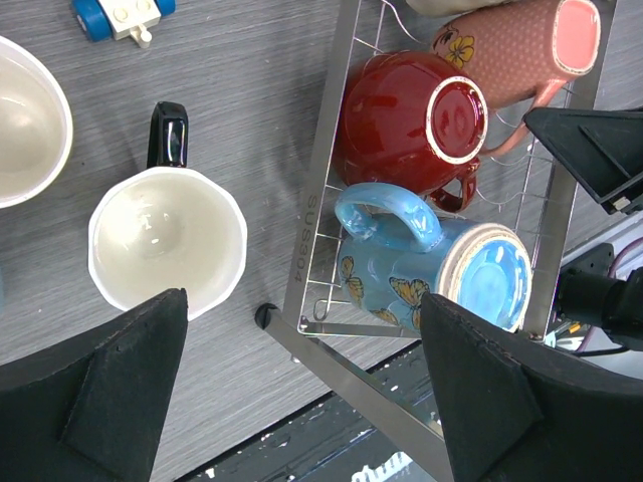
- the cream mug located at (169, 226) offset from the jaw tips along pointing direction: 12.1 centimeters
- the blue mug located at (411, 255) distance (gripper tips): 14.4 centimeters
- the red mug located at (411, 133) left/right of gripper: Right
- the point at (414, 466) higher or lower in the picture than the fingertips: Lower
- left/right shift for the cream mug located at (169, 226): Left by 9.5 centimeters
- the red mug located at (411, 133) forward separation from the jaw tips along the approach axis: 15.0 centimeters
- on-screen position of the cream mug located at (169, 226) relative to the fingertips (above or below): Above
